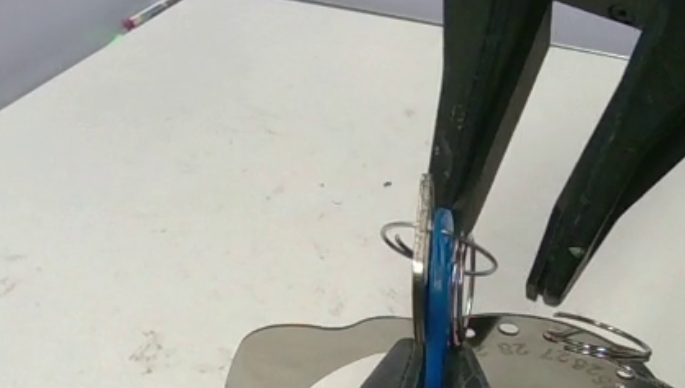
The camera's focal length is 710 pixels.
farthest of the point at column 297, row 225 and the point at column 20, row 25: The point at column 20, row 25
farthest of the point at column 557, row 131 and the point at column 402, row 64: The point at column 402, row 64
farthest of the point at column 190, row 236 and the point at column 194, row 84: The point at column 194, row 84
